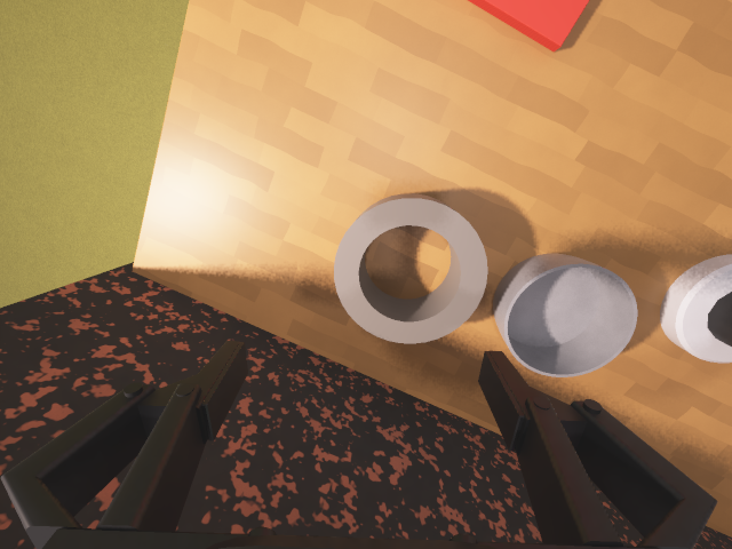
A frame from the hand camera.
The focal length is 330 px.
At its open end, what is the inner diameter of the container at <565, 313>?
roughly 9.0 cm
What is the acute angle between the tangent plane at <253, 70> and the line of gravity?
roughly 90 degrees
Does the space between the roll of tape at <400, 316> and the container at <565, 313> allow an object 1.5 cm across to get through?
yep
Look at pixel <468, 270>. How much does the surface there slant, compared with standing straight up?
roughly 90 degrees
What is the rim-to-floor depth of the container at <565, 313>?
roughly 3.9 cm
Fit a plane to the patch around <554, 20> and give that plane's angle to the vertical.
roughly 90 degrees
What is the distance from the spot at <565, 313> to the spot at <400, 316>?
roughly 15.0 cm
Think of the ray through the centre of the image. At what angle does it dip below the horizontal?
roughly 72 degrees
